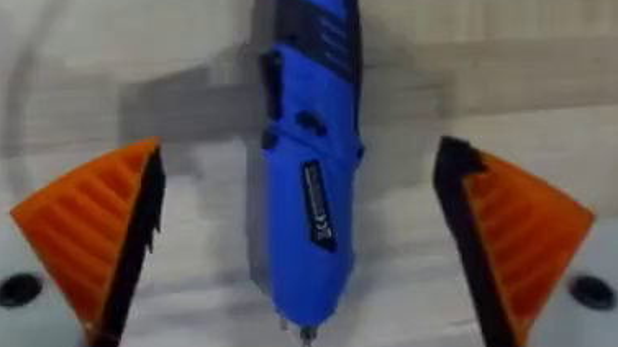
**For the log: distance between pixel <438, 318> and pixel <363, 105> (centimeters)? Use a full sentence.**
The Euclidean distance from pixel <438, 318> to pixel <363, 105> measures 14.8 centimeters.

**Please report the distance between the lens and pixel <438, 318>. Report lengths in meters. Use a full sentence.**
Pixel <438, 318> appears at a camera distance of 0.389 meters.

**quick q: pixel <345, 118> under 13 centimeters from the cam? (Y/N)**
N

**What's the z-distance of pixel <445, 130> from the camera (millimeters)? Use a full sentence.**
In this image, the depth of pixel <445, 130> is roughly 355 millimeters.

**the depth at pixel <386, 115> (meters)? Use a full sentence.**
Pixel <386, 115> is at a depth of 0.344 meters.

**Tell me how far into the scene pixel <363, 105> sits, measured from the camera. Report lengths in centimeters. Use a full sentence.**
The range from the camera to pixel <363, 105> is 33.9 centimeters.

